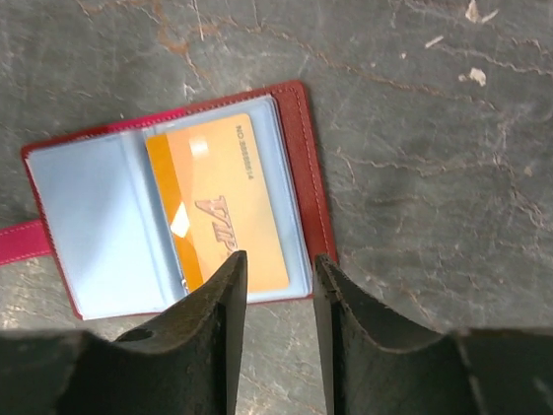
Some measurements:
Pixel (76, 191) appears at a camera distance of 8.0 inches.
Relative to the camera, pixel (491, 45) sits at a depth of 6.2 inches.
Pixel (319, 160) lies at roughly 7.2 inches from the camera.
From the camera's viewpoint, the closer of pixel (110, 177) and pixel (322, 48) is pixel (322, 48).
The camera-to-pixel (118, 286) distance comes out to 8.3 inches.
